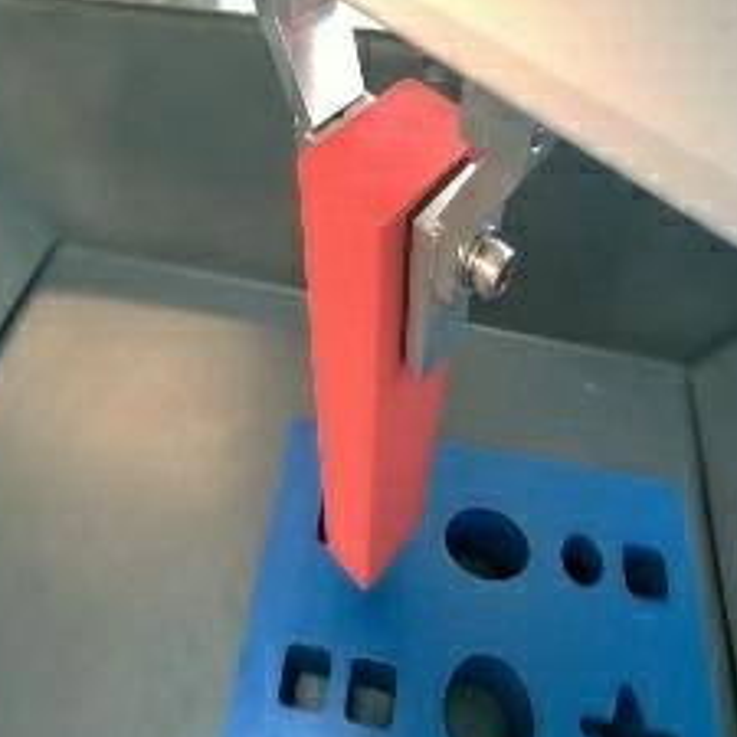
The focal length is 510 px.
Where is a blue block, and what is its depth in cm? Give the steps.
Pixel: (584, 614)
Edge pixels: (250, 625), (702, 625)
Size in the image = 702 - 250 = 452 px
Real size ≈ 22.8 cm
Depth = focal length * real size / size in the image = 510 * 22.8 / 452 = 25.7 cm
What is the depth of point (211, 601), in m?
0.313
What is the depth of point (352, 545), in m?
0.204
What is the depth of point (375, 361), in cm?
13.4
